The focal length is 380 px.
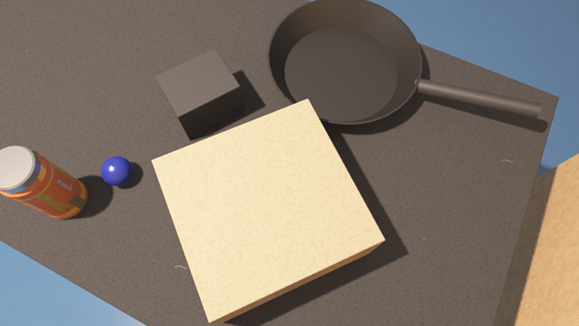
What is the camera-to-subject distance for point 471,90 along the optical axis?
22.18 inches

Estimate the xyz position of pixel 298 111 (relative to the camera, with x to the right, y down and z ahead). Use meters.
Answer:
(0.012, -0.068, 0.507)

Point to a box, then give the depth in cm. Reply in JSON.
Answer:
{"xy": [264, 210], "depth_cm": 45.5}

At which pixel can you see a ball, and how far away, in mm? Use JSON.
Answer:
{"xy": [117, 170], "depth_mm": 531}

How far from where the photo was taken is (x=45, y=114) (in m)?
0.609

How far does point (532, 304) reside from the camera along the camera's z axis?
25.52 inches

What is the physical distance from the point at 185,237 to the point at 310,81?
1.077 ft

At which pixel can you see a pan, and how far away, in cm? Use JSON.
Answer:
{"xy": [359, 64], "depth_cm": 64.6}

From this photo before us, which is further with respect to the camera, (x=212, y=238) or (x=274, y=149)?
(x=274, y=149)

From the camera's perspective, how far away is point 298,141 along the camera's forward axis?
49.1 cm

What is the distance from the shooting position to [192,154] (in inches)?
18.99

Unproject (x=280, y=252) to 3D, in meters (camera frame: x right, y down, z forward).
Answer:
(-0.010, 0.102, 0.437)

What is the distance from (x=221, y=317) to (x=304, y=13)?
0.487 meters

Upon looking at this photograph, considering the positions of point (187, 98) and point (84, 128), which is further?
point (84, 128)

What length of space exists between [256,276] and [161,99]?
0.344 m

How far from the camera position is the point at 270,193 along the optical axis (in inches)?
18.25

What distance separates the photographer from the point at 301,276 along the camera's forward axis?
1.399 ft

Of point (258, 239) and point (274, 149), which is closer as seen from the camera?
point (258, 239)

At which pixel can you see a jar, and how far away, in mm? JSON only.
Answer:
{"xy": [35, 182], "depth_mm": 447}

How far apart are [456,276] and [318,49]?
412 mm

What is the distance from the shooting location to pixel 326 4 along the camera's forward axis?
0.651 metres
